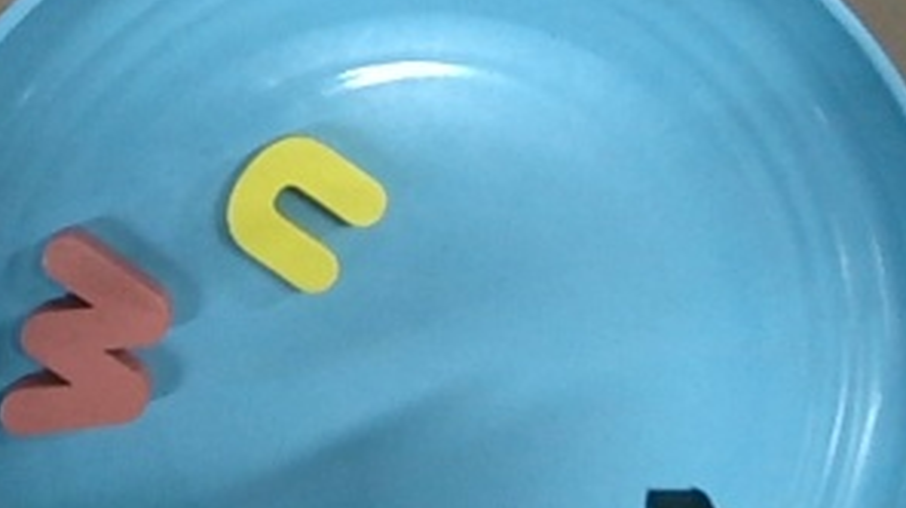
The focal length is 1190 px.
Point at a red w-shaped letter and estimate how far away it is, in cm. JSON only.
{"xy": [114, 310], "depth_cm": 20.3}
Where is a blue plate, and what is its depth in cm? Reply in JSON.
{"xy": [665, 258], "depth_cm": 22.2}
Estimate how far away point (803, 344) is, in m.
0.223
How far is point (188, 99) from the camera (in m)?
0.206
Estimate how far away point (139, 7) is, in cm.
19.8
